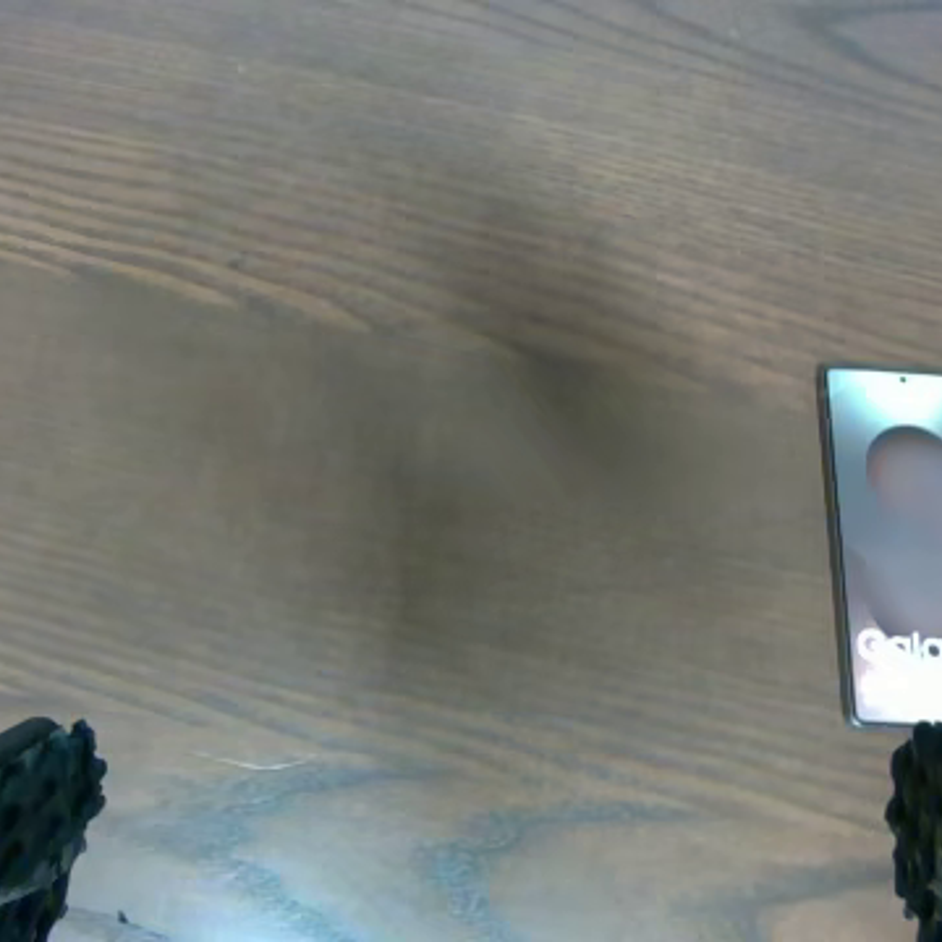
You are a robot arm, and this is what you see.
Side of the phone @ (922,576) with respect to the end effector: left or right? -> Right
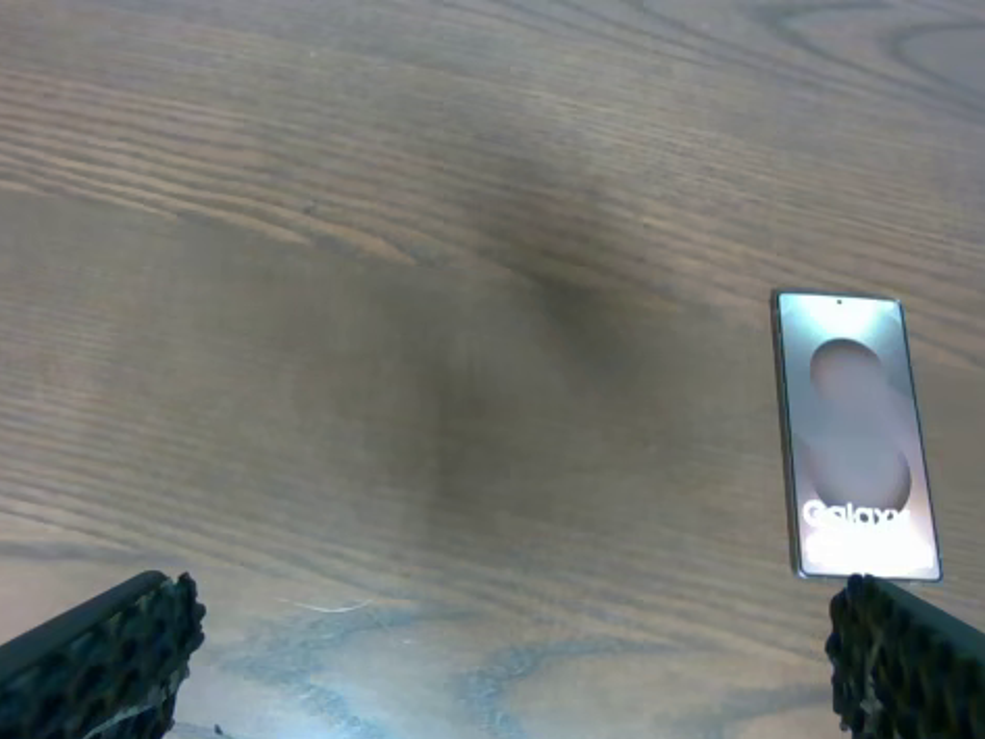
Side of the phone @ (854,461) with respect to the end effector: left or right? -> Right
